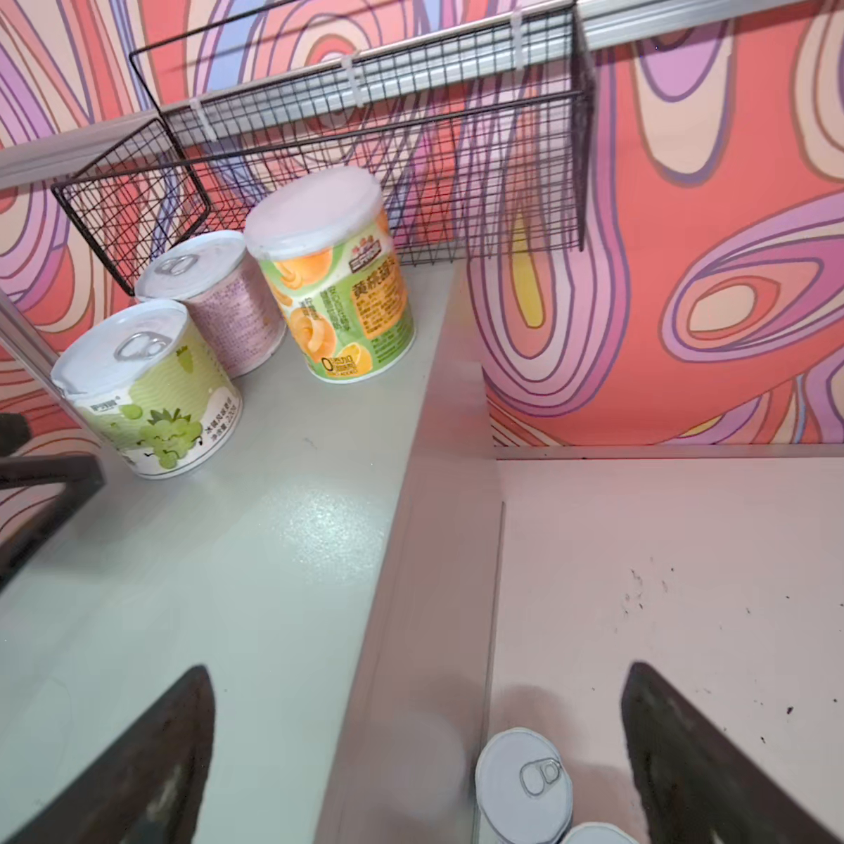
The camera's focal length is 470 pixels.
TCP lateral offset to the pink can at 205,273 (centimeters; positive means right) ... -12.1
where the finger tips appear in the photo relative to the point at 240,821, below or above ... above
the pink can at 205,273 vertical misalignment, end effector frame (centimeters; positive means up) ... +3.2
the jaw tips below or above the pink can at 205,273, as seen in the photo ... below
